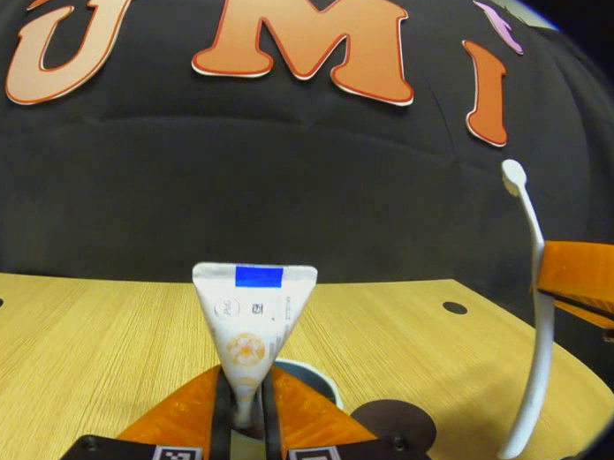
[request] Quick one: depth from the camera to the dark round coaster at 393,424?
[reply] Its depth is about 197 mm.
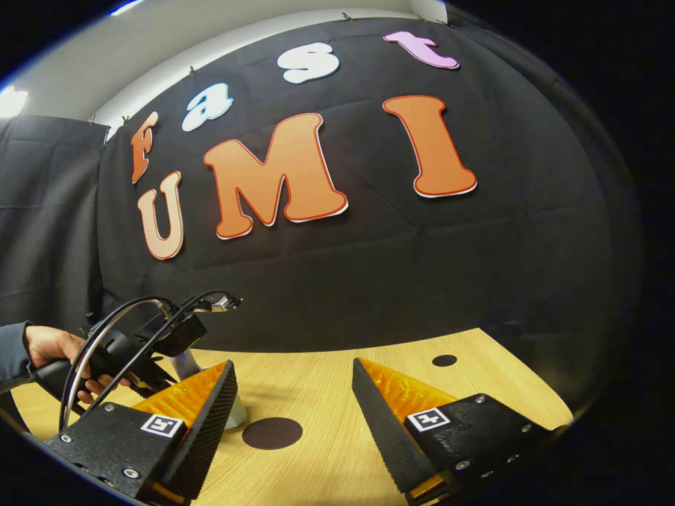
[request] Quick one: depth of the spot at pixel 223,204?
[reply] Its depth is about 581 mm.
